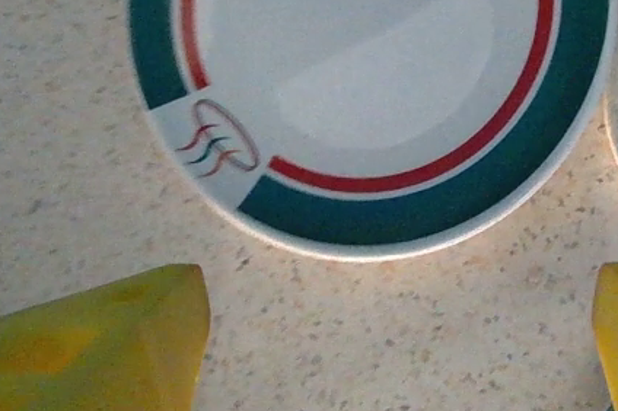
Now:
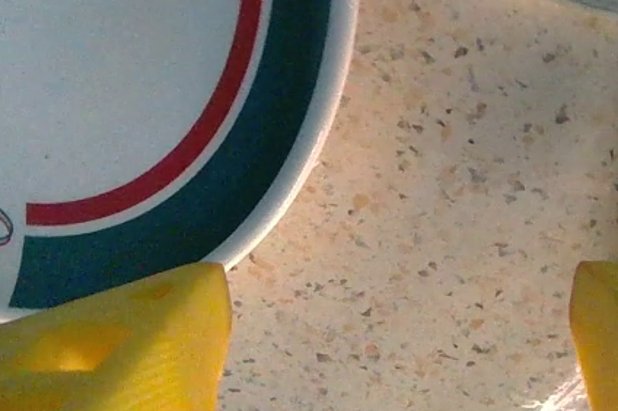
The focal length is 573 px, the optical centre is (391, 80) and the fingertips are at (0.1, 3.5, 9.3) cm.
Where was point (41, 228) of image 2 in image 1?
[275, 173]
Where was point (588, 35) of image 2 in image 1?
out of view
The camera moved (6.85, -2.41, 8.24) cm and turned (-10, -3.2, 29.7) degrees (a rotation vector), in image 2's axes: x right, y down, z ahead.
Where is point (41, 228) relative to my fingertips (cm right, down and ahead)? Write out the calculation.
In image 1: (275, 173)
Lens distortion: small
Without the rotation = (275, 173) rotated by (10, 3.2, -29.7) degrees = (343, 112)
Parallax in x = 343 - 41 = 302 px
Pixels from centre = 343 - 391 = -48 px
Depth = (focal length * move right - pixels from centre * move ahead) / parallax = (573 * 6.85 - (-48) * 8.24) / 302 = (3925.05 - (-395.52)) / 302 = 4320.57 / 302 = 14.3 cm
Right of the camera = (x - centre x) * depth / focal length = (41 - 391) * 14.3 / 573 = -8.7 cm
Down from the camera = (y - centre y) * depth / focal length = (228 - 80) * 14.3 / 573 = 3.7 cm
Offset = (right, down, depth) - fingertips = (-8.7, 3.7, 14.3) - (0.1, 3.5, 9.3) = (-8.8, 0.2, 5.0) cm
Is that point where the fingertips would close? no
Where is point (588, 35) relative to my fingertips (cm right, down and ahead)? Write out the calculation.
In image 1: out of view, so can't triangulate
Estimated depth: about 10.9 cm
Right of the camera = (x - centre x) * depth / focal length = (588 - 391) * 10.9 / 573 = 3.7 cm
Down from the camera = (y - centre y) * depth / focal length = (35 - 80) * 10.9 / 573 = -0.9 cm
Offset = (right, down, depth) - fingertips = (3.7, -0.9, 10.9) - (0.1, 3.5, 9.3) = (3.6, -4.4, 1.6) cm
Is that point where the fingertips would close? no
